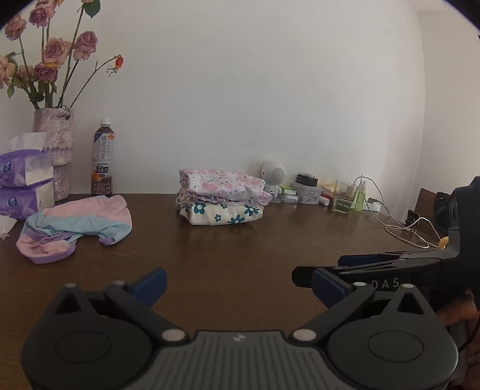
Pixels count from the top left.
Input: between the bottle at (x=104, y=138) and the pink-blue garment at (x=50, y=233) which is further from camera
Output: The bottle.
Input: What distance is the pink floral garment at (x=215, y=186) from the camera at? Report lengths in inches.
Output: 16.8 in.
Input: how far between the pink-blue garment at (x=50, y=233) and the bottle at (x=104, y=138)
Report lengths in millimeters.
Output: 301 mm.
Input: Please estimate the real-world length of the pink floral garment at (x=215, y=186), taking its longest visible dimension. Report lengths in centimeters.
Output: 18.0 cm.
